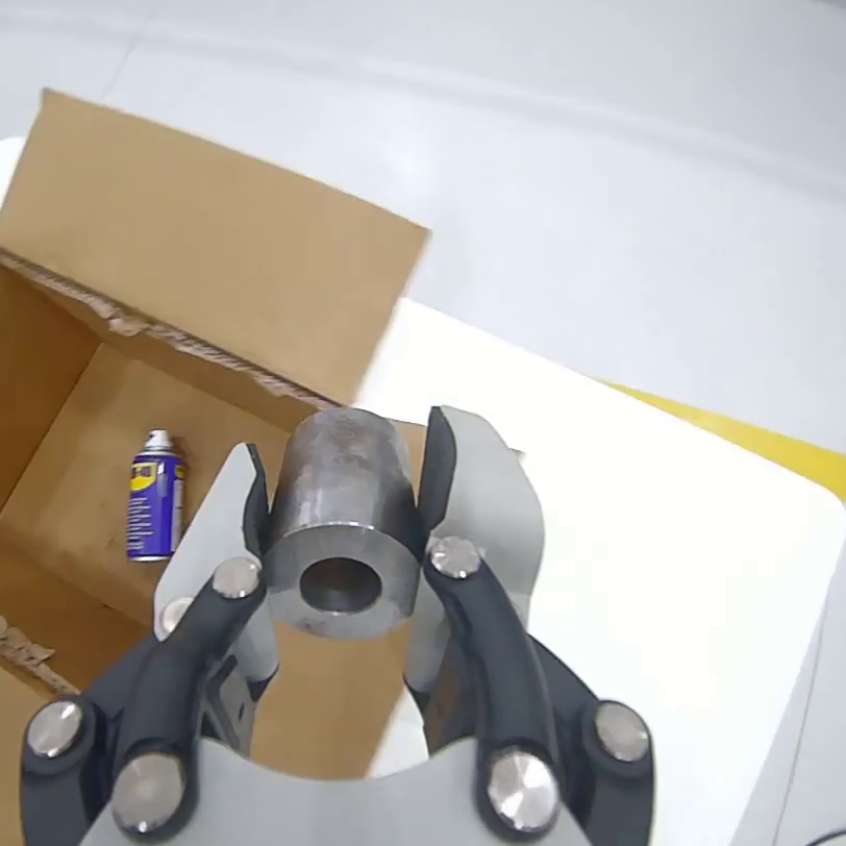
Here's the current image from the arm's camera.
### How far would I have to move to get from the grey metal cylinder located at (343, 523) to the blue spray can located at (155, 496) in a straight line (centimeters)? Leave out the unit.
37.7

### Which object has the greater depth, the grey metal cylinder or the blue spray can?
blue spray can

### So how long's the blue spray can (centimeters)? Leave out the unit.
11.2

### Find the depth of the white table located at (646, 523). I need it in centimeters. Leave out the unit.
42.6

